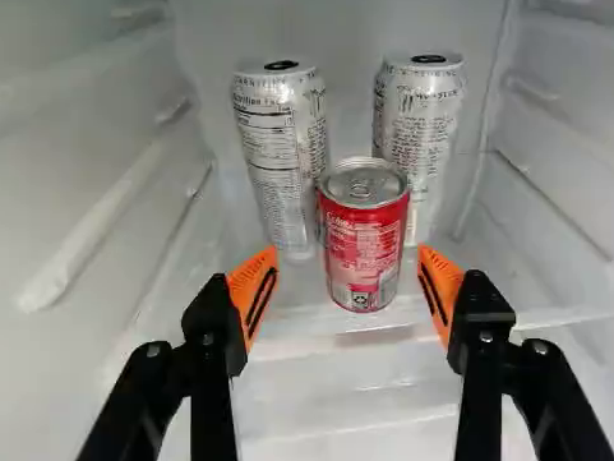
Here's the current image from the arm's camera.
Prompt: Looking at this picture, how long is the small red can?
Options: 0.9 inches | 4.2 inches | 0.4 inches | 1.9 inches
Response: 4.2 inches

Prompt: Tell me the distance from the viewpoint to the small red can.
Options: 47.6 inches | 13.3 inches | 7.1 inches | 25.2 inches
Response: 7.1 inches

